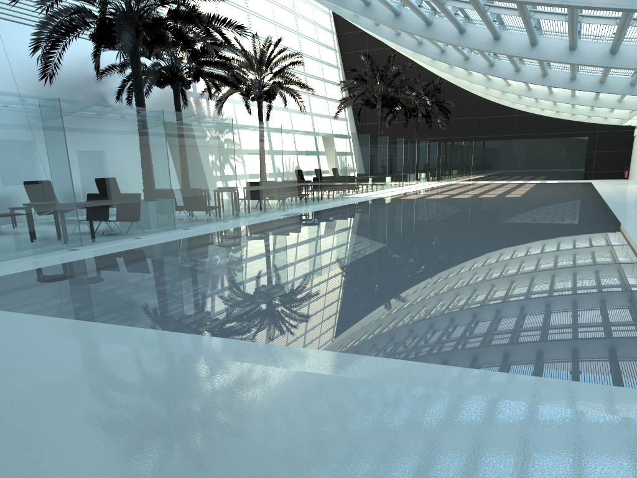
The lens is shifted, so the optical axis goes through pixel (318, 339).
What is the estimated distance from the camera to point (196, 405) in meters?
3.37

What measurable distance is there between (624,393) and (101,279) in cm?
652

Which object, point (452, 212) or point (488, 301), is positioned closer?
point (488, 301)

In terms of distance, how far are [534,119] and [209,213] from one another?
30261 mm

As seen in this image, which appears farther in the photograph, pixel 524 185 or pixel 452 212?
pixel 524 185

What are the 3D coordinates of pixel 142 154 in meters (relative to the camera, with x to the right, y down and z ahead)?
(-3.81, -4.01, 11.70)

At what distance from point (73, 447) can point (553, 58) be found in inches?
607

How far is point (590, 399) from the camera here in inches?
134

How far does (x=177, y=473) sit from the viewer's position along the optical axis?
2625 mm

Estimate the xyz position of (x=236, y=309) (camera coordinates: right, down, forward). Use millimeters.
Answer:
(-883, -332, 5811)

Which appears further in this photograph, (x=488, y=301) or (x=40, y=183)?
(x=40, y=183)

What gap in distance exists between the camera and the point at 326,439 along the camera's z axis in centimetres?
292

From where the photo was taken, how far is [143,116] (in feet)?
38.1

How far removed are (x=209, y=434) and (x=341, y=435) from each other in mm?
733

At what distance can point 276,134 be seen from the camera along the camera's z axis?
16865 millimetres

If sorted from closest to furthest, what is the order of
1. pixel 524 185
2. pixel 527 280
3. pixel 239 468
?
pixel 239 468
pixel 527 280
pixel 524 185

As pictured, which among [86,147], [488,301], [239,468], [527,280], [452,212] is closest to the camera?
[239,468]

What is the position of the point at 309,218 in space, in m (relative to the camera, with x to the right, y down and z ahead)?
(-0.25, -3.41, 15.27)

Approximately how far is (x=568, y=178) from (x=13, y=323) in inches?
1457

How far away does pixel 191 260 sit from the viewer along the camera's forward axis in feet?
29.2

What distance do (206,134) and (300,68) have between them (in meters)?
23.1

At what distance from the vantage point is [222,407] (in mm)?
3341

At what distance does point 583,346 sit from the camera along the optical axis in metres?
4.40
